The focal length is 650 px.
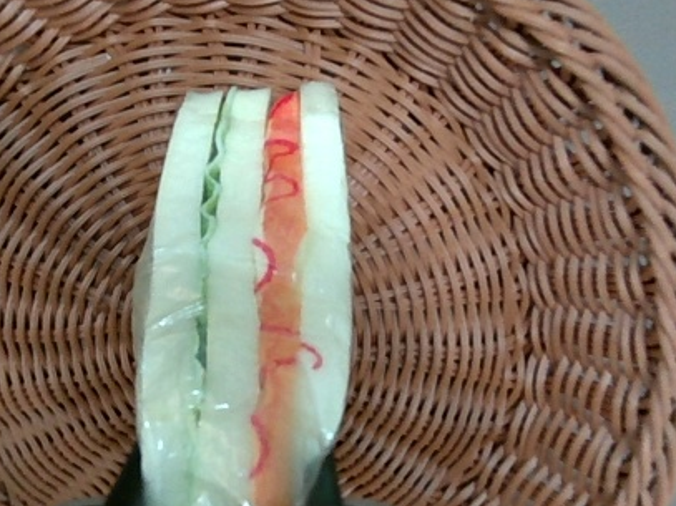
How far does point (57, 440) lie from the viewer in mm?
235

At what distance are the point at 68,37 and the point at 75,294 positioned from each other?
0.293 ft

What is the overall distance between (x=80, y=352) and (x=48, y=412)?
1.07 inches

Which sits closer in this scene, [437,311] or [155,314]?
[155,314]

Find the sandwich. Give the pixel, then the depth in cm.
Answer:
(248, 339), 14.4 cm

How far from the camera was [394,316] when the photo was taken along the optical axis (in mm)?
234

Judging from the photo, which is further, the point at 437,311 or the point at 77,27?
the point at 437,311

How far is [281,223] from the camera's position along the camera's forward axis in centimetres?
15.5

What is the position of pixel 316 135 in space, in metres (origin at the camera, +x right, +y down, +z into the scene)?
(-0.006, -0.030, 0.166)

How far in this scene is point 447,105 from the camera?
222 mm

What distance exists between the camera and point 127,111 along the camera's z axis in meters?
0.22

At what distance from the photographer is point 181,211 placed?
0.506 ft

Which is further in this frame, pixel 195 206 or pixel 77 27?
pixel 77 27

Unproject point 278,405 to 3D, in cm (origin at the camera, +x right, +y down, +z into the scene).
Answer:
(-1.3, 3.4, 14.1)

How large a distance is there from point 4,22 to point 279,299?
0.13 meters

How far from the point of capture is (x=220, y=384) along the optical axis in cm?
14.0

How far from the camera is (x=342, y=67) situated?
8.61 inches

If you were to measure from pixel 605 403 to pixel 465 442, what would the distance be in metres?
0.05
